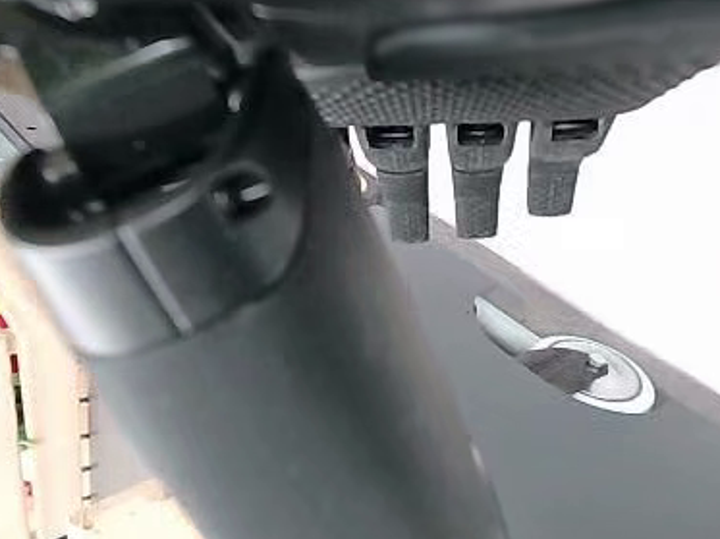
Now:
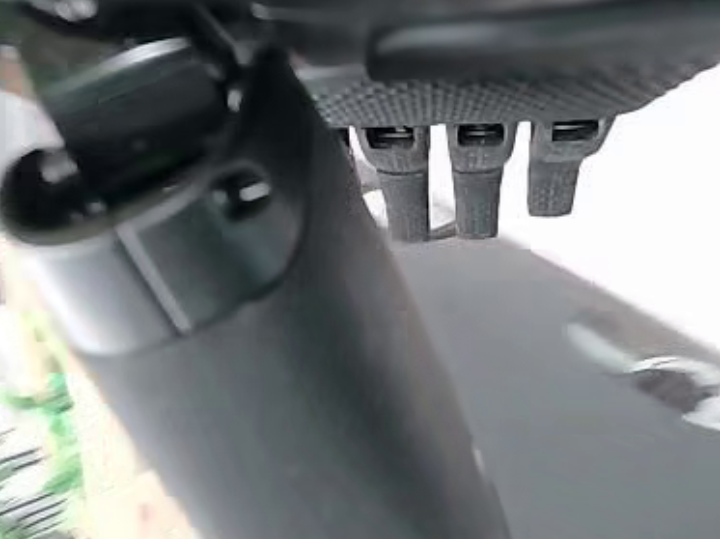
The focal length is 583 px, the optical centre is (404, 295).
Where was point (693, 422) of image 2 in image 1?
[579, 400]
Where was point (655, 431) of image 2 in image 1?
[545, 413]
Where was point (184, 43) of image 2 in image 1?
on the gripper
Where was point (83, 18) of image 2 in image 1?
on the gripper
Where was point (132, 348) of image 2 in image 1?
on the gripper
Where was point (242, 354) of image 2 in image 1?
on the gripper
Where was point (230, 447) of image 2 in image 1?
on the gripper
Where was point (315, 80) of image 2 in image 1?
on the gripper
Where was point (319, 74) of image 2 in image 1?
on the gripper
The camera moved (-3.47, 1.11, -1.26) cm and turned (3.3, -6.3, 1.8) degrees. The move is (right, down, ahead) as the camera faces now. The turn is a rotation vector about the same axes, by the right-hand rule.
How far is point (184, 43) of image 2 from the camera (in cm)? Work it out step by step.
In image 1: it moves with the camera, so can't triangulate
Depth ≈ 5.0 cm
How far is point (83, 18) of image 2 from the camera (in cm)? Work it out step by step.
In image 1: it moves with the camera, so can't triangulate
Depth ≈ 4.8 cm
